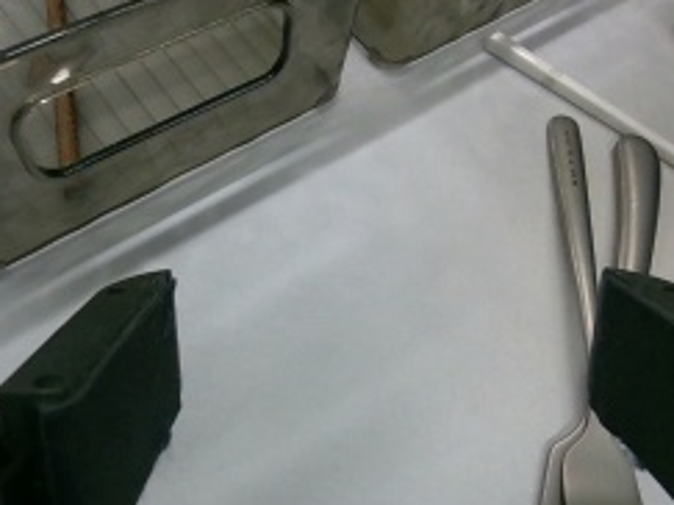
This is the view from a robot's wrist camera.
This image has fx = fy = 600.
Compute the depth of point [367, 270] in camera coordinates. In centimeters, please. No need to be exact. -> Somewhere near 21 cm.
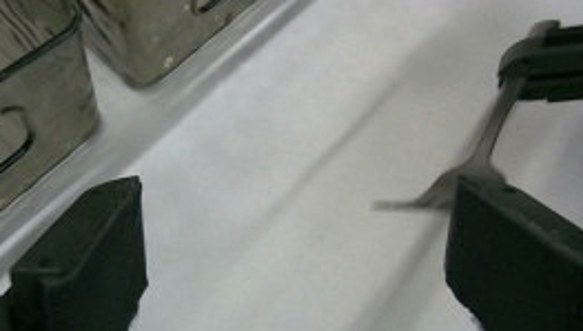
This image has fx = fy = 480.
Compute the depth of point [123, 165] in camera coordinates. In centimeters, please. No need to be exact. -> Somewhere near 22 cm.
